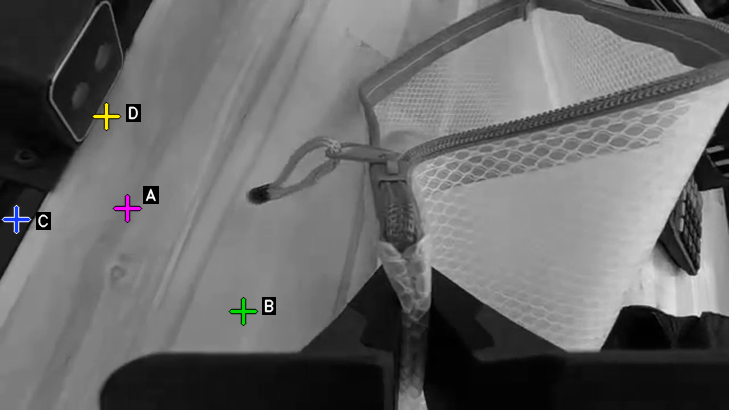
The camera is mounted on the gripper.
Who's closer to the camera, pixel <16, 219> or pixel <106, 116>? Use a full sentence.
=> Between pixel <16, 219> and pixel <106, 116>, the lens is nearest to pixel <16, 219>.
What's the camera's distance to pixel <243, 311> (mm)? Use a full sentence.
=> The depth of pixel <243, 311> is 175 mm.
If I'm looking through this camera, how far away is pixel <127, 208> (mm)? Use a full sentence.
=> Pixel <127, 208> has a depth from the camera of 159 mm.
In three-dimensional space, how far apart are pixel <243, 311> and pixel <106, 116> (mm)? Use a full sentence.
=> The 3D distance between pixel <243, 311> and pixel <106, 116> comes to 107 mm.
